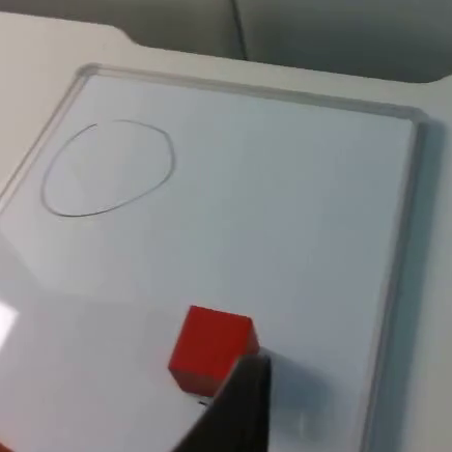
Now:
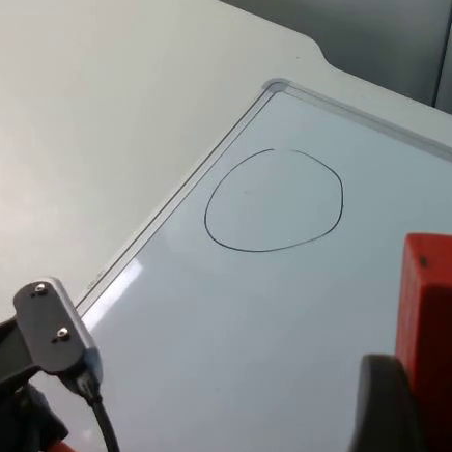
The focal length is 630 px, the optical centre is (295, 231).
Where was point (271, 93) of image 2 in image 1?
[84, 78]
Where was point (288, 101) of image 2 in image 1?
[103, 80]
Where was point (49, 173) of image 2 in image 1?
out of view
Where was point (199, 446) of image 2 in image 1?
[73, 395]
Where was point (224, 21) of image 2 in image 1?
[28, 27]
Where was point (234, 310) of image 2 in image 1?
[86, 270]
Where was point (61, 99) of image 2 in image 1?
out of view
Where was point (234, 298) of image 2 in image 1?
[84, 259]
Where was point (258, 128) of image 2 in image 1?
[79, 109]
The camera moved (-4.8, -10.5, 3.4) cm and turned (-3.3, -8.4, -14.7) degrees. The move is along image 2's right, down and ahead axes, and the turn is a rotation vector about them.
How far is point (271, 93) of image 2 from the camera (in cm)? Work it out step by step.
In image 1: (84, 78)
Lens distortion: small
With the camera's turn undone = (84, 78) rotated by (3.3, 8.4, 14.7) degrees = (228, 8)
Disparity in y = 8 − 93 = -85 px
Pixels from centre = 8 − 231 = -223 px
Depth = (focal length × move down − pixels from centre × move ahead) ÷ disparity = (630 × (-10.5) − (-223) × 3.4) ÷ (-85) = (-6615 − (-758.2)) ÷ (-85) = -5856.8 ÷ (-85) = 68.9 cm
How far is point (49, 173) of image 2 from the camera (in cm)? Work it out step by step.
In image 1: out of view, so can't triangulate
Depth by eye ≈ 65.3 cm
